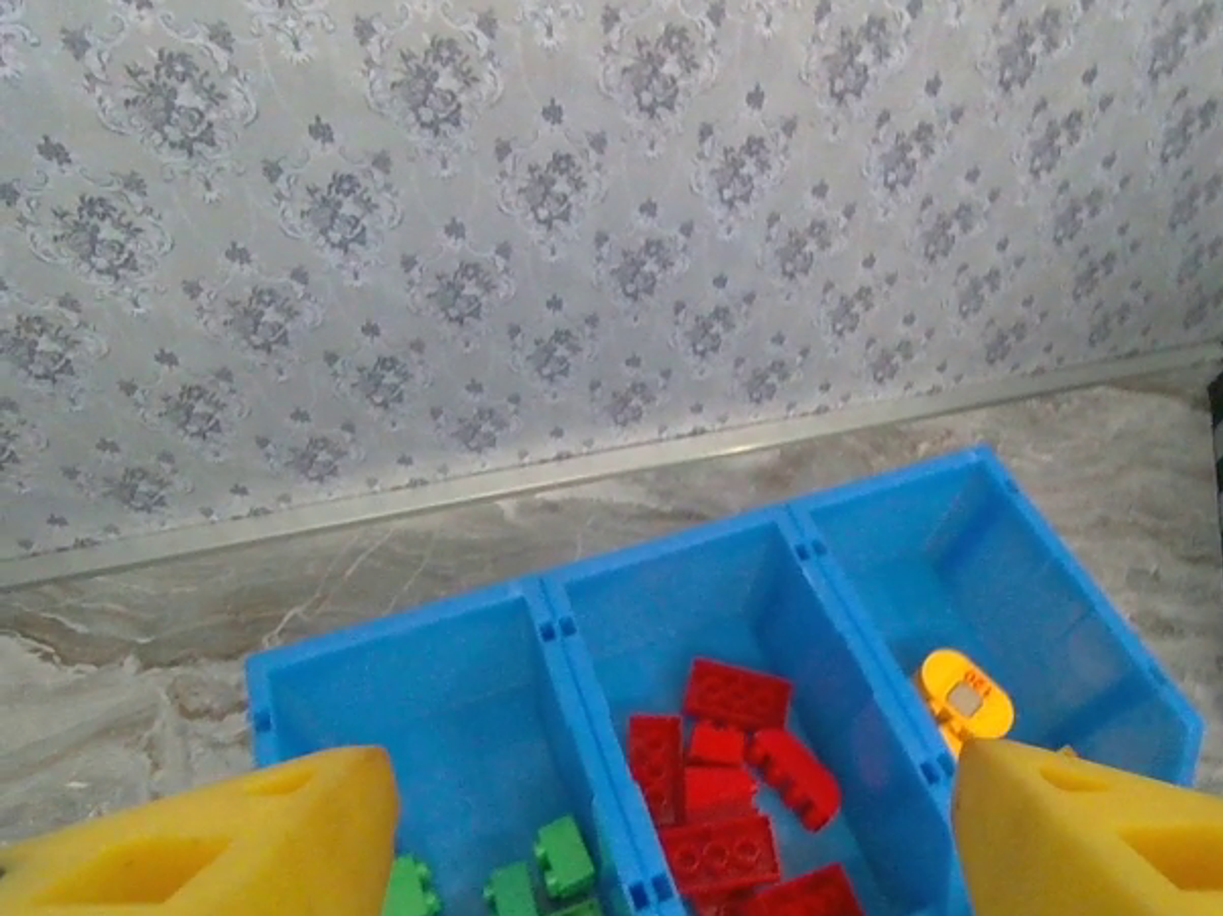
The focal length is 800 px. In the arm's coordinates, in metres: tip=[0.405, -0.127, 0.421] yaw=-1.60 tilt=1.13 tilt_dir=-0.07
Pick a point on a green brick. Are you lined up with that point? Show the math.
Green brick: pixel (565, 864)
Spot straight below the gripper: below the picture
Offset right in the picture ≈ -0.018 m
Offset up in the picture ≈ 0.075 m
Picture right, in the arm's axes = (cos(yaw), sin(yaw)) = (cos(-1.60), sin(-1.60)) = (-0.029, -1.000)
Picture up, in the arm's axes = (-sin(yaw), cos(yaw)) = (1.000, -0.029)
Move = offset right × picture right + offset up × picture up = -0.018 × (-0.029, -1.000) + 0.075 × (1.000, -0.029) = (0.076, 0.016) m
Goal = tip + move = (0.405, -0.127) + (0.076, 0.016) = (0.481, -0.111) m
Distance to move = √(0.076² + 0.016²) = 0.078 m
Lined up (within 0.02 m)? 0.078 ≥ 0.02, so no
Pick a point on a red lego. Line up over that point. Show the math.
Red lego: pixel (734, 695)
Spot straight below the gripper: below the picture
Offset right in the picture ≈ 0.078 m
Offset up in the picture ≈ 0.183 m
Picture right, in the arm's axes = (cos(yaw), sin(yaw)) = (cos(-1.60), sin(-1.60)) = (-0.029, -1.000)
Picture up, in the arm's axes = (-sin(yaw), cos(yaw)) = (1.000, -0.029)
Move = offset right × picture right + offset up × picture up = 0.078 × (-0.029, -1.000) + 0.183 × (1.000, -0.029) = (0.181, -0.083) m
Goal = tip + move = (0.405, -0.127) + (0.181, -0.083) = (0.586, -0.210) m
Distance to move = √(0.181² + (-0.083)²) = 0.199 m
Already lined up (within 0.02 m)? 0.199 ≥ 0.02, so no
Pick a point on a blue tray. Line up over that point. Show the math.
Blue tray: pixel (498, 691)
Spot straight below the gripper: below the picture
Offset right in the picture ≈ -0.070 m
Offset up in the picture ≈ 0.185 m
Picture right, in the arm's axes = (cos(yaw), sin(yaw)) = (cos(-1.60), sin(-1.60)) = (-0.029, -1.000)
Picture up, in the arm's axes = (-sin(yaw), cos(yaw)) = (1.000, -0.029)
Move = offset right × picture right + offset up × picture up = -0.070 × (-0.029, -1.000) + 0.185 × (1.000, -0.029) = (0.187, 0.065) m
Goal = tip + move = (0.405, -0.127) + (0.187, 0.065) = (0.592, -0.062) m
Distance to move = √(0.187² + 0.065²) = 0.198 m
Already lined up (within 0.02 m)? 0.198 ≥ 0.02, so no
